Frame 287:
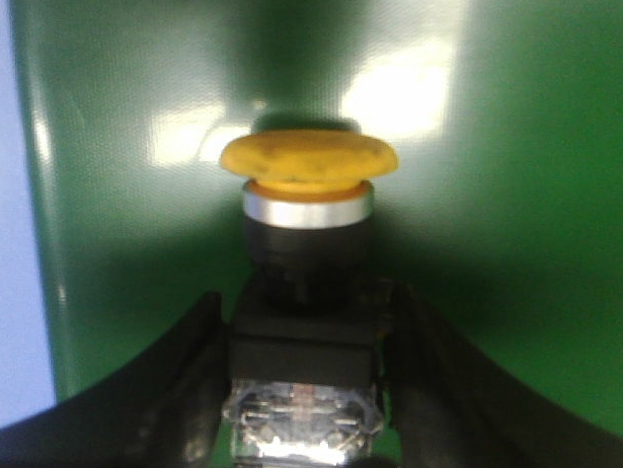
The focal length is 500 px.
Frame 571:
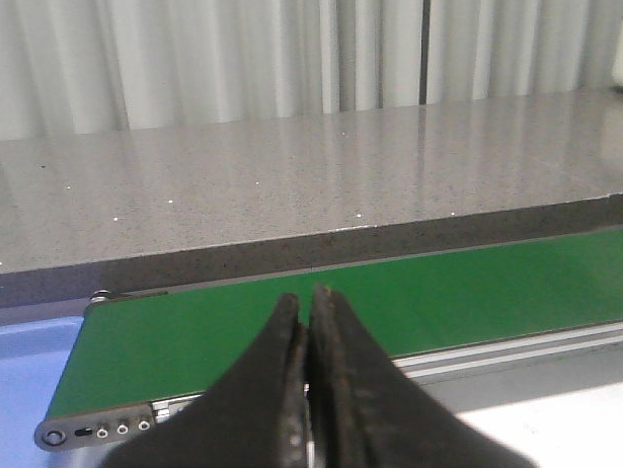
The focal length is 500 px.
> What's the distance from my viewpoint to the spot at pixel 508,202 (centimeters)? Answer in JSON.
{"answer_cm": 60.8}
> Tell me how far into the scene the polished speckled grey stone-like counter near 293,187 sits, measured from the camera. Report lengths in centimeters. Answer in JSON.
{"answer_cm": 70.6}
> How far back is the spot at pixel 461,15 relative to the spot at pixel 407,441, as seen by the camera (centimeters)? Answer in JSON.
{"answer_cm": 109.1}
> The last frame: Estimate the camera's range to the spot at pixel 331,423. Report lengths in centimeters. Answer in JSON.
{"answer_cm": 7.9}
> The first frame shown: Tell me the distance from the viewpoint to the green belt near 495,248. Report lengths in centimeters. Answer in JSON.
{"answer_cm": 13.2}
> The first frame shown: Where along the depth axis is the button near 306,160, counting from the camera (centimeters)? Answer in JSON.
{"answer_cm": 9.6}
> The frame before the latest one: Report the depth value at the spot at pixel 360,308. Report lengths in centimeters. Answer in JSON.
{"answer_cm": 10.9}
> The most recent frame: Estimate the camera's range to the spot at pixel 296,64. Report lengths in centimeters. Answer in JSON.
{"answer_cm": 113.3}
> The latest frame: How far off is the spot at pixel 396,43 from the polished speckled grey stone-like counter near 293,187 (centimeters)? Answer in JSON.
{"answer_cm": 62.8}
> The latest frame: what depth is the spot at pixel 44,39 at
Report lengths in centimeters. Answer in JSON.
{"answer_cm": 102.0}
